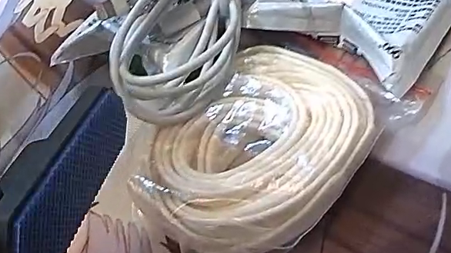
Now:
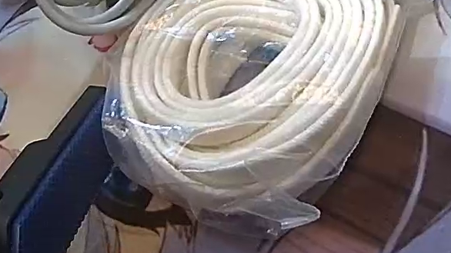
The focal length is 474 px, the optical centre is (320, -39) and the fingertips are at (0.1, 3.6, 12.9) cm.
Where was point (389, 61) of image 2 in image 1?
[416, 142]
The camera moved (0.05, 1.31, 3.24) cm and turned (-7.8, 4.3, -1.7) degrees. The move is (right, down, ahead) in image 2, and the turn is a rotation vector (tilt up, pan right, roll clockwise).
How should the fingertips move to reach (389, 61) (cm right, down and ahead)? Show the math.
Same point in image 1: (416, 142)
Lens distortion: too large to triangulate
Estimated depth ≈ 11.6 cm
Right of the camera = (x - centre x) * depth / focal length = (389 - 320) * 11.6 / 474 = 1.7 cm
Down from the camera = (y - centre y) * depth / focal length = (61 - (-39)) * 11.6 / 474 = 2.4 cm
From the fingertips = (right, down, depth) - fingertips = (1.7, 2.4, 11.6) - (0.1, 3.6, 12.9) = (1.6, -1.2, -1.3) cm
Between the fingers? maybe
